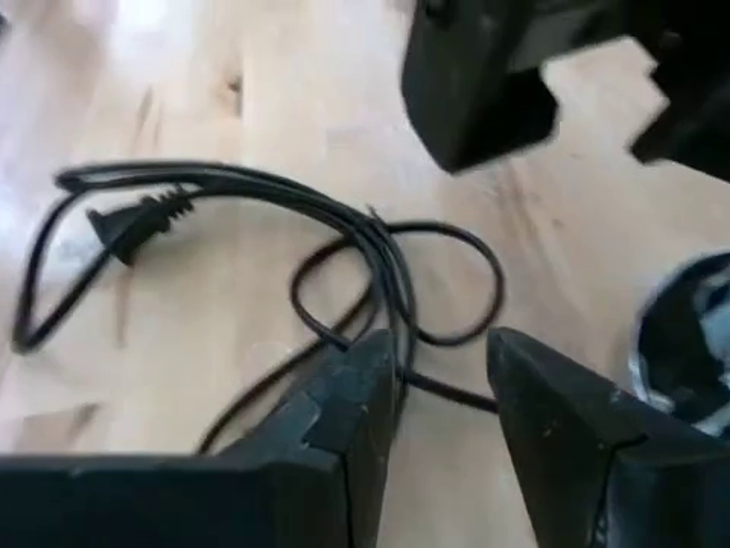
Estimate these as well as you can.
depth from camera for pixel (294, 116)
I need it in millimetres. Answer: ~263mm
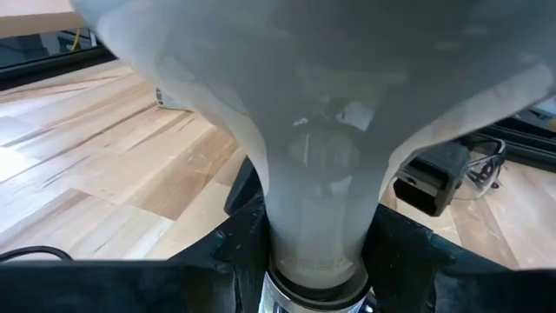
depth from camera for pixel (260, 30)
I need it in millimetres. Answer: ~47mm
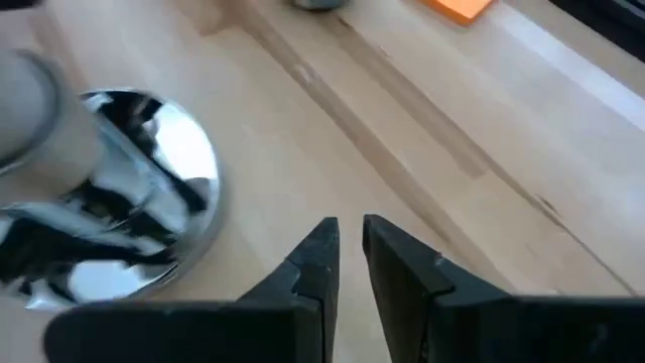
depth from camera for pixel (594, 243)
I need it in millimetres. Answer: ~149mm
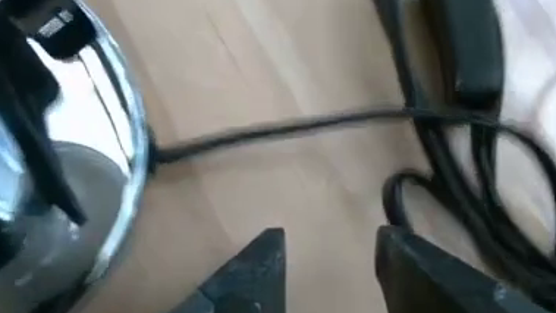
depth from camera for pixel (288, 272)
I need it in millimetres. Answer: ~117mm
